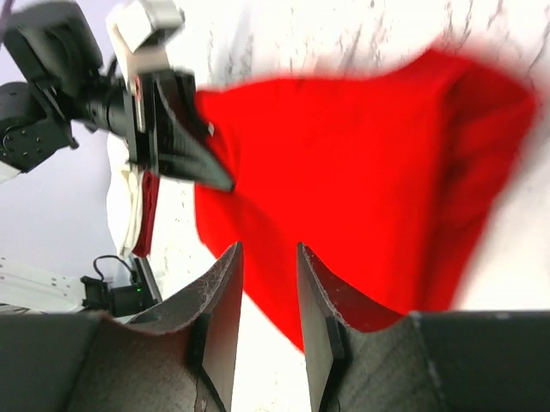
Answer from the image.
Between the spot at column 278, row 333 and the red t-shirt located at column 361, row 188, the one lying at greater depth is the spot at column 278, row 333.
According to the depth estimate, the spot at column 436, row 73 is 17.7 cm from the camera.
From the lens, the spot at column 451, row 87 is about 16.6 cm away.
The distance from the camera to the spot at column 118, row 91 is 33.0 cm.
